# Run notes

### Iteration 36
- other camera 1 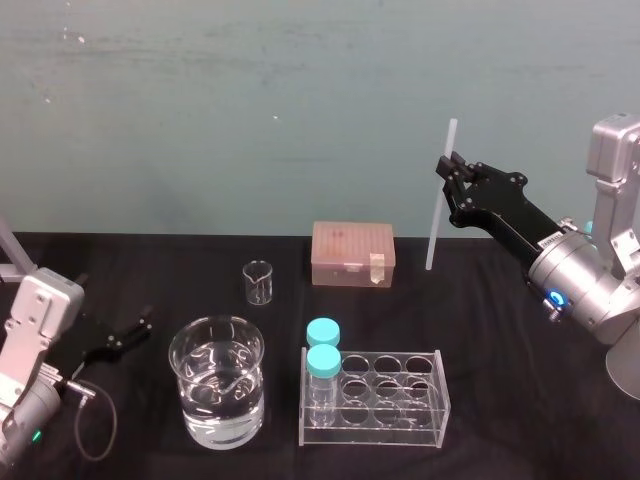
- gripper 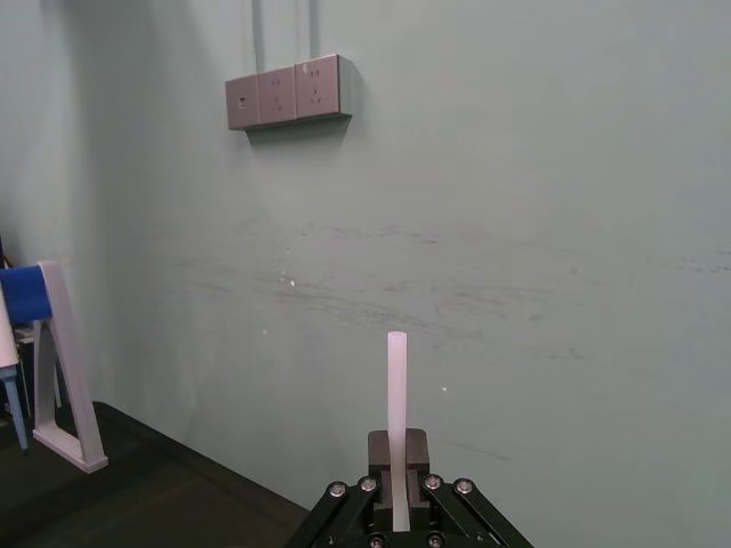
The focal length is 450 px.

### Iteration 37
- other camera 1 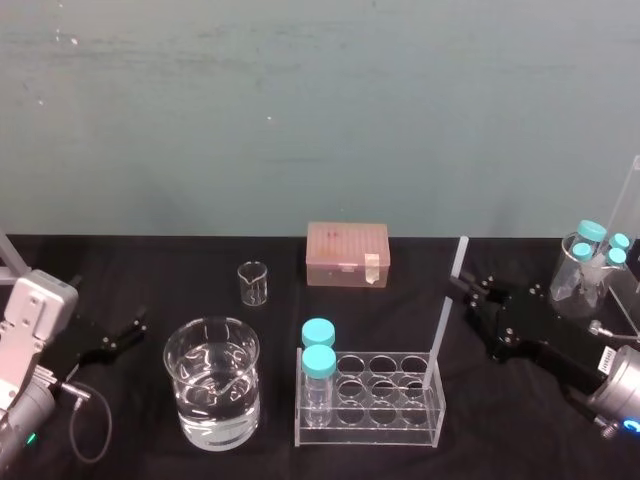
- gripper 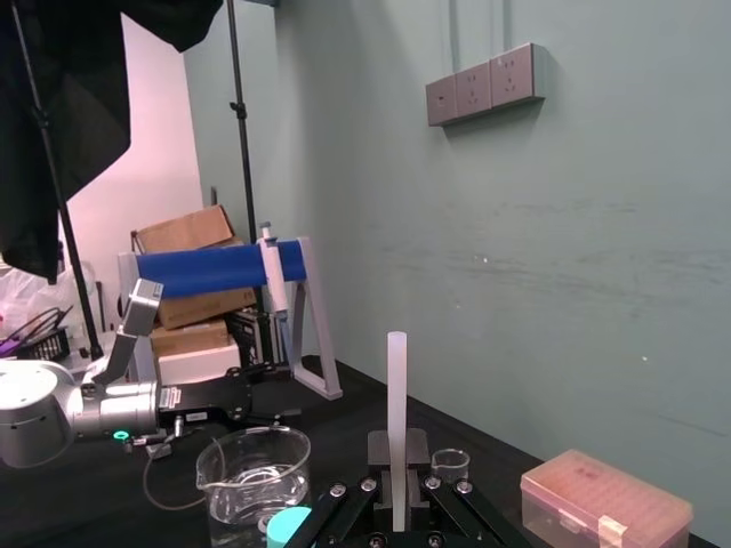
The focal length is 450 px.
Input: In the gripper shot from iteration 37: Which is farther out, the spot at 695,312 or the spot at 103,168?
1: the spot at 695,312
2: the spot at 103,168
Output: 2: the spot at 103,168
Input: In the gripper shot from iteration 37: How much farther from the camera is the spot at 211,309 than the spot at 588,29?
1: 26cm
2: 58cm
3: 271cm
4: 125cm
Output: 4: 125cm
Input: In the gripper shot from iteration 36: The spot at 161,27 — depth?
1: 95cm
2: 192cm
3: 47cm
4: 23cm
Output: 1: 95cm
